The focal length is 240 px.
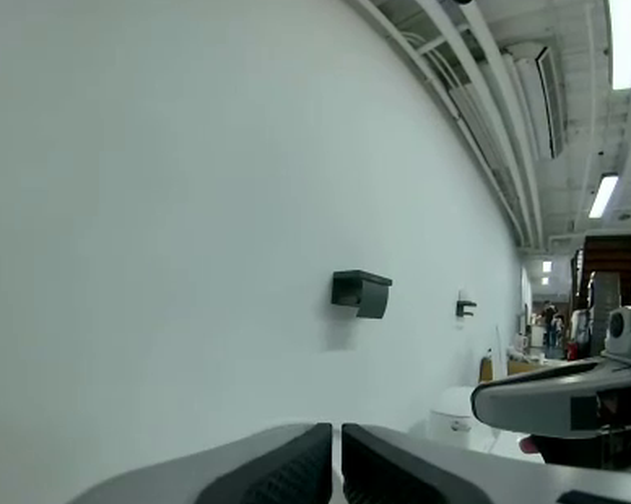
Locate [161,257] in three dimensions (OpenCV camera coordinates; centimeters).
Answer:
(-30.2, 0.1, 45.1)

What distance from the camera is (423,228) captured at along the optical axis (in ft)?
3.89

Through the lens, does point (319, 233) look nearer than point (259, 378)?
No

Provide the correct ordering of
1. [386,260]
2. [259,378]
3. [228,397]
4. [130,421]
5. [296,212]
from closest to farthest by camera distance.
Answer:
1. [130,421]
2. [228,397]
3. [259,378]
4. [296,212]
5. [386,260]

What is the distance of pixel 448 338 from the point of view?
1291mm

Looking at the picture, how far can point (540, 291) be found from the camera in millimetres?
4809

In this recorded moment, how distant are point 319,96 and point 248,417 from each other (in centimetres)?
98.7

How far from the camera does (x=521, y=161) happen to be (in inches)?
79.06

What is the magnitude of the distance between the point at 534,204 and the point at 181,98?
3.88m

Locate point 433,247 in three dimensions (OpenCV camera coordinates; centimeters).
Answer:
(62.3, -3.8, 123.7)

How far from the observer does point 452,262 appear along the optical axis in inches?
55.90

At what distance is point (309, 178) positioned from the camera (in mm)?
729

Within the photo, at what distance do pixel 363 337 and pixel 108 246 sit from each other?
0.75m

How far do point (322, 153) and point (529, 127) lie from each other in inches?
83.48

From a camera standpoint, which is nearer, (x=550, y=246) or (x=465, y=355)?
(x=465, y=355)

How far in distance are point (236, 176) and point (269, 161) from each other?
10.7cm

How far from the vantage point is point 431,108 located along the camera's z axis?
1530 mm

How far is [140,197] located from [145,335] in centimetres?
26.7

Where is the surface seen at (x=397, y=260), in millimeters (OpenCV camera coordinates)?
(337, 30, 984)

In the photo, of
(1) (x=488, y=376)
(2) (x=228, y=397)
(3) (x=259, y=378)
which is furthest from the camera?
(1) (x=488, y=376)

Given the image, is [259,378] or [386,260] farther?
[386,260]

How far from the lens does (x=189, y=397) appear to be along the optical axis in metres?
0.43

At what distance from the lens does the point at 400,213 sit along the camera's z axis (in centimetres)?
104.4
